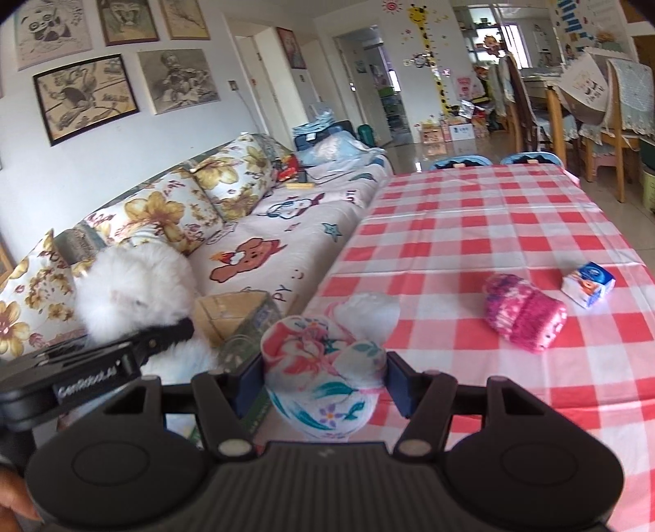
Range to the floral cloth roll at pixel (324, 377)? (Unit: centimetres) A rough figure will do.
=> 11 centimetres from the camera.
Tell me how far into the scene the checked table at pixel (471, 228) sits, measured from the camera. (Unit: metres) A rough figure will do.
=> That's 0.53 metres.
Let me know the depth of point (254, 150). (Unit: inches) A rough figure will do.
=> Roughly 59 inches.
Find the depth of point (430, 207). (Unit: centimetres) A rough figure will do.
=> It's about 67 centimetres away.
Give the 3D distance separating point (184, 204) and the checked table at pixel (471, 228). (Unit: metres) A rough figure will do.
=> roughly 1.03 metres
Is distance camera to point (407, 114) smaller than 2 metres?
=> no
